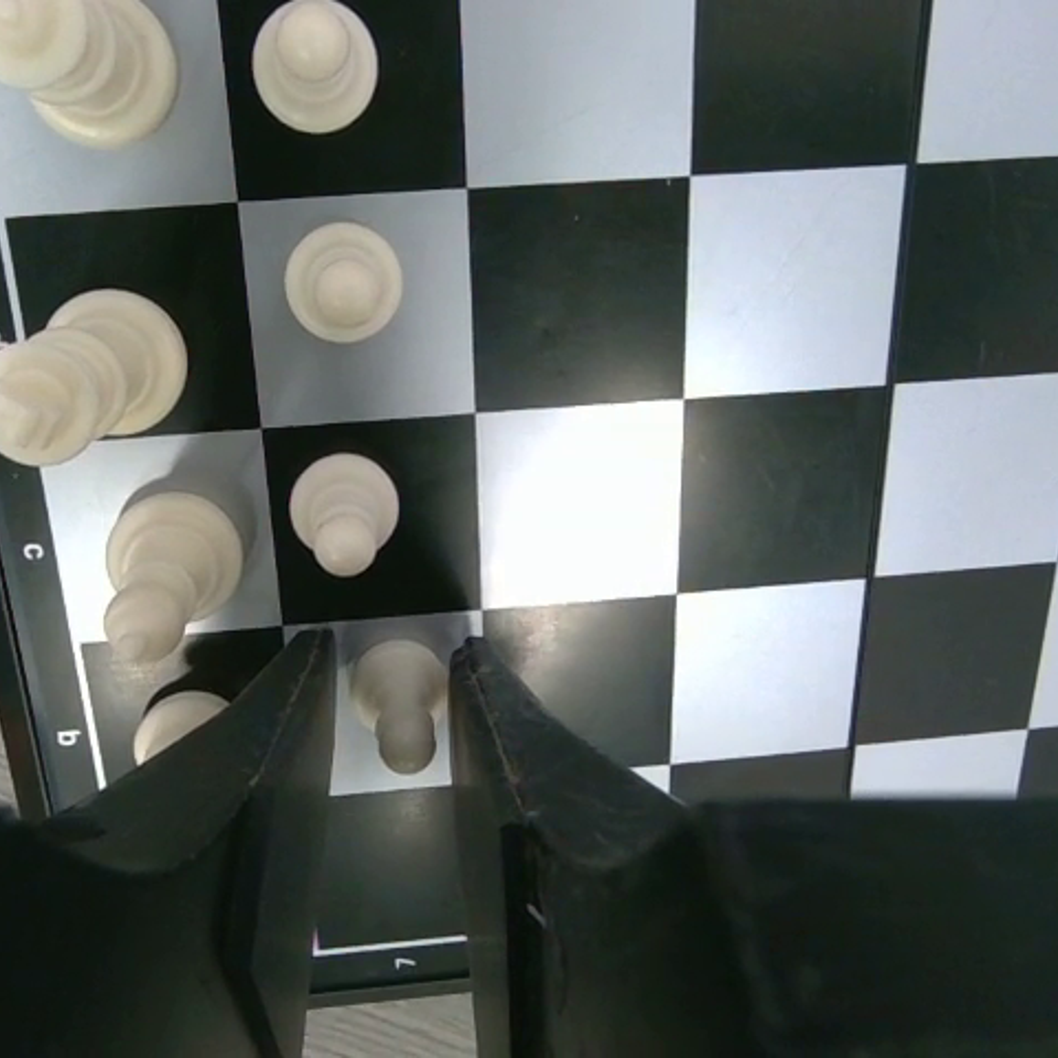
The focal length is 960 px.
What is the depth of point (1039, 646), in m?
0.161
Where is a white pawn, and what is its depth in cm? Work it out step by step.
Position in the image: (316, 54)
Edges: (254, 67), (378, 67)
Size in the image = 378 − 254 = 124 px
Real size ≈ 1.6 cm
Distance = focal length × real size / size in the image = 960 × 1.6 / 124 = 12.4 cm
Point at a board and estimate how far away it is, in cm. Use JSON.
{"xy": [840, 386], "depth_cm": 14.4}
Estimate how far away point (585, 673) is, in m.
0.156
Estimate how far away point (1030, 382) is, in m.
0.146
